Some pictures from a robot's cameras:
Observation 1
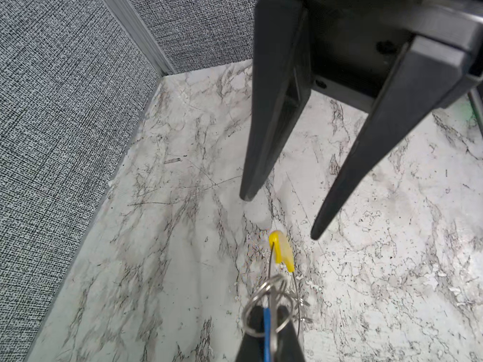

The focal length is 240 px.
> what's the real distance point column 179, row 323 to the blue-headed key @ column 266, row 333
Taking depth into account, point column 179, row 323 and the blue-headed key @ column 266, row 333 are 340 millimetres apart.
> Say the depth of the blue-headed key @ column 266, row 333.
In this image, the depth of the blue-headed key @ column 266, row 333 is roughly 74 millimetres.
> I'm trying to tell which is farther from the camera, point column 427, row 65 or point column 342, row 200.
Seen from the camera, of point column 427, row 65 and point column 342, row 200 the further one is point column 342, row 200.
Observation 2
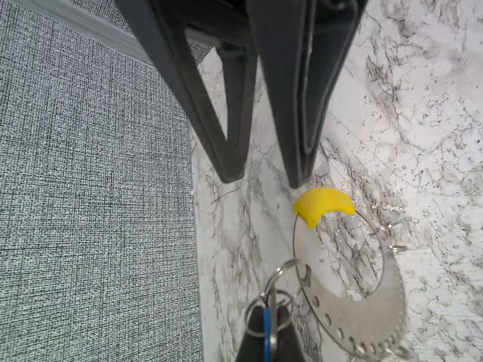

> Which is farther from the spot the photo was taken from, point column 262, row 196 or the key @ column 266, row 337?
Looking at point column 262, row 196 and the key @ column 266, row 337, the one further back is point column 262, row 196.
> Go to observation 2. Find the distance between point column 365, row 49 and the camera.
Point column 365, row 49 sits 329 millimetres from the camera.
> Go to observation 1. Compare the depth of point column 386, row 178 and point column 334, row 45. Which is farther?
Comparing point column 386, row 178 with point column 334, row 45, the object at greater depth is point column 386, row 178.
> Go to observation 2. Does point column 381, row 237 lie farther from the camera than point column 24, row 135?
No
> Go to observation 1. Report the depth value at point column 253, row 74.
Relative to the camera, point column 253, row 74 sits at a depth of 100 millimetres.
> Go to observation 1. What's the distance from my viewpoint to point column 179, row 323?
The estimated depth of point column 179, row 323 from the camera is 362 millimetres.
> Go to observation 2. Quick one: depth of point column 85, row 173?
Seen from the camera, point column 85, row 173 lies at a depth of 562 millimetres.
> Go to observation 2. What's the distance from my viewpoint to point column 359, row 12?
The camera sees point column 359, row 12 at a depth of 88 millimetres.
